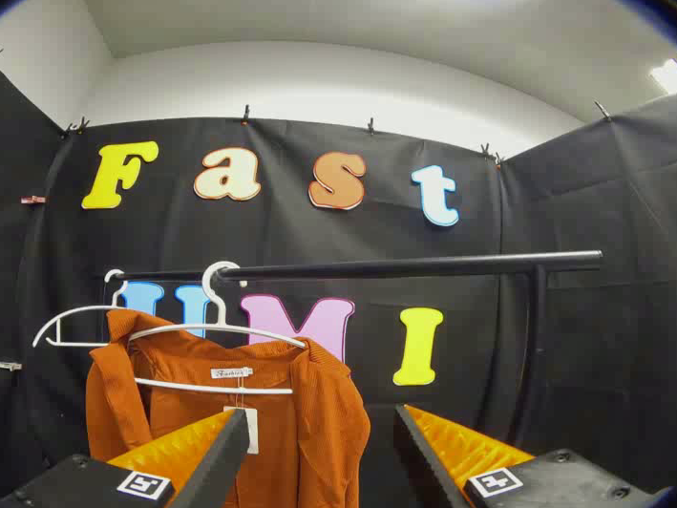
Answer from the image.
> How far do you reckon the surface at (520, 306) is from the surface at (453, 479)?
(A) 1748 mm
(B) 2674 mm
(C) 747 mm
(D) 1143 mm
D
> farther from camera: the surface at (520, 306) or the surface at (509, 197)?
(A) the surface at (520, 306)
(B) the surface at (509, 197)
B
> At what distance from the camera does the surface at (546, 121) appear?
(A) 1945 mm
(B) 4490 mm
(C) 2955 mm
A
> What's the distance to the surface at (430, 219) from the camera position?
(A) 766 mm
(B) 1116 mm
B
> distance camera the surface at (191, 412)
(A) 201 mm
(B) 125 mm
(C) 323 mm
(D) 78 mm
C
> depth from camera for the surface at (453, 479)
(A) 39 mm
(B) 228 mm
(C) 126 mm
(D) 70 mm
D
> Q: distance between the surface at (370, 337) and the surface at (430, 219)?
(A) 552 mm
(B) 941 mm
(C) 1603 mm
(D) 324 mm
A
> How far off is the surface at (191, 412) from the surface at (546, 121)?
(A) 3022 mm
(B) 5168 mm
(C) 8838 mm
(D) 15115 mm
A
